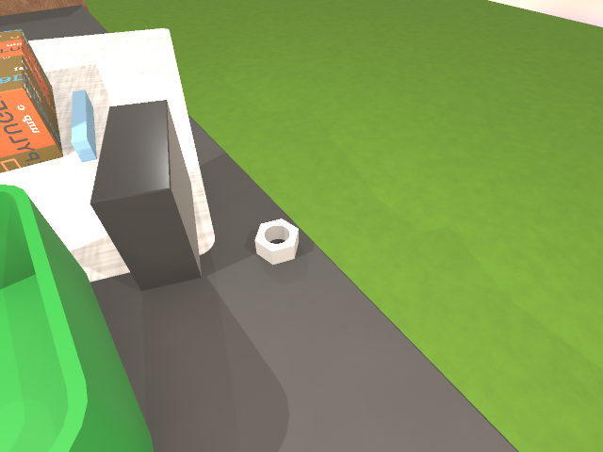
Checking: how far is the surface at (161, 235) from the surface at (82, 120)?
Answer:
Approx. 26.0cm
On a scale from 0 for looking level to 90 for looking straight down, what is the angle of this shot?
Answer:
Approx. 46°
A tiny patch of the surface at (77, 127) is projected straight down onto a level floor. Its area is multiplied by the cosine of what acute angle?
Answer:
Approx. 0°
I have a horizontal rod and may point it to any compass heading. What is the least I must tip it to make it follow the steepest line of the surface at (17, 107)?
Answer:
Approx. 90°
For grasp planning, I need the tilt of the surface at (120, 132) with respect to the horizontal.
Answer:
Approx. 0°
